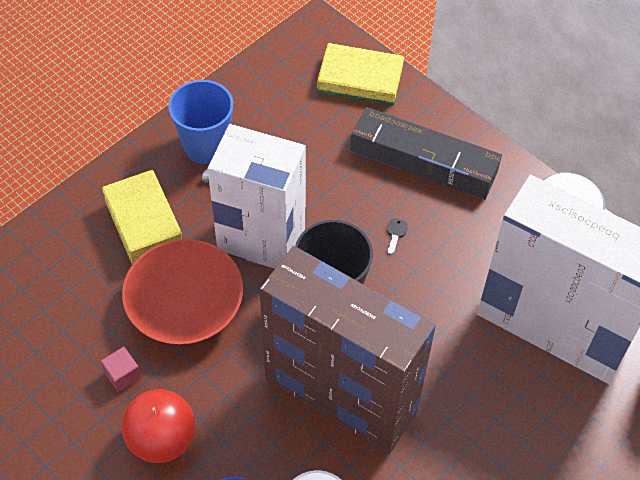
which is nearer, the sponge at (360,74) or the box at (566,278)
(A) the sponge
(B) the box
B

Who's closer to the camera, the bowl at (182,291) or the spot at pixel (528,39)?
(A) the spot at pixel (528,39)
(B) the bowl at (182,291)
B

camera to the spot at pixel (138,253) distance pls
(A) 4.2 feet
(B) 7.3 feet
A

